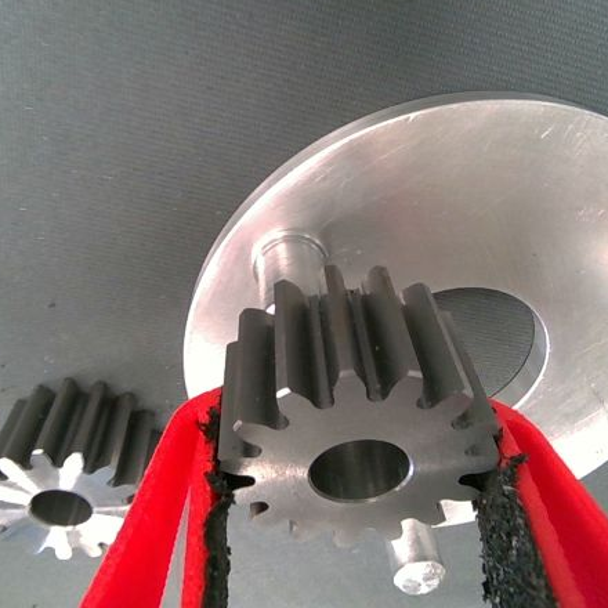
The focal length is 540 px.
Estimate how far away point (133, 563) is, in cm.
6.1
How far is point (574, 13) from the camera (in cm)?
10.4
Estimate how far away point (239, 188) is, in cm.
11.7
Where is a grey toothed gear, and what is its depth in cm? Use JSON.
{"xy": [359, 420], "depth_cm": 7.3}
